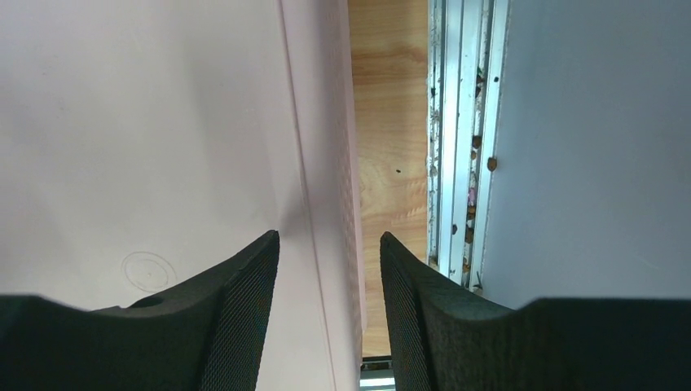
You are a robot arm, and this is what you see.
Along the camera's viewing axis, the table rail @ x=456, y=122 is 264 mm out.
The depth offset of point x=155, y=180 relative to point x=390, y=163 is -85 mm.
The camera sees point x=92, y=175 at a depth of 147 mm.
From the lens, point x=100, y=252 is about 166 mm away.
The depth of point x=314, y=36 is 116 mm.
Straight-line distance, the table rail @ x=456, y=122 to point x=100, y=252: 239 mm.
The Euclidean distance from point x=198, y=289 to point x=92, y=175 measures 101 mm.
